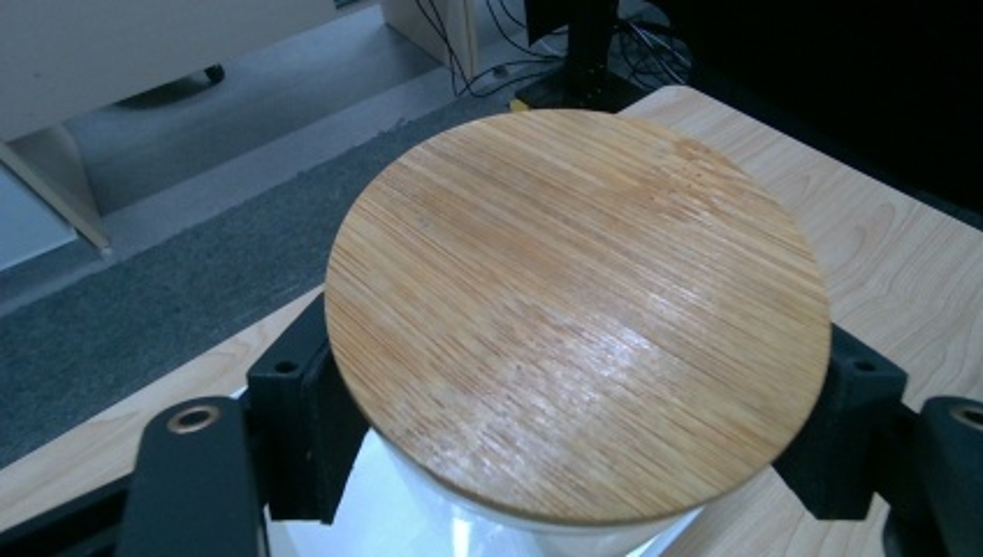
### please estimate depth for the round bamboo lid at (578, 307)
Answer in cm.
around 6.9 centimeters

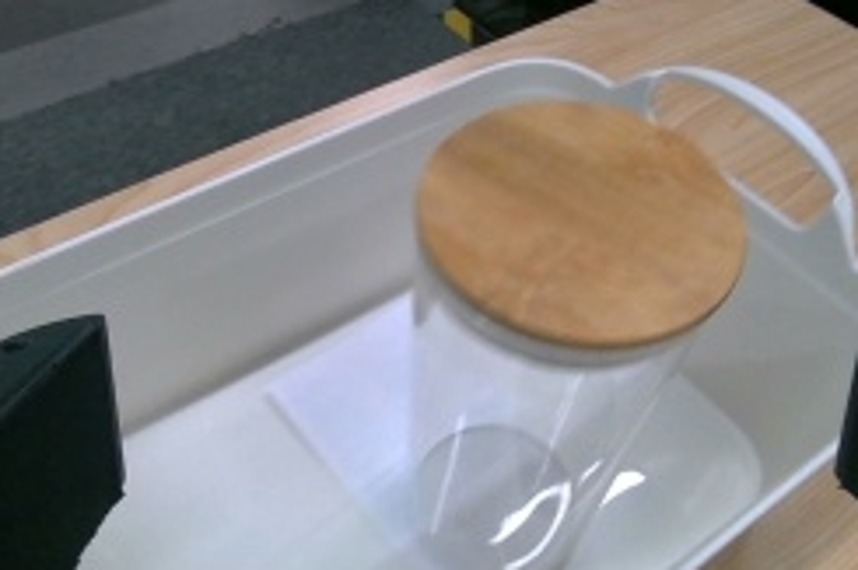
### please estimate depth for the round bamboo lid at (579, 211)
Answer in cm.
around 15.7 centimeters

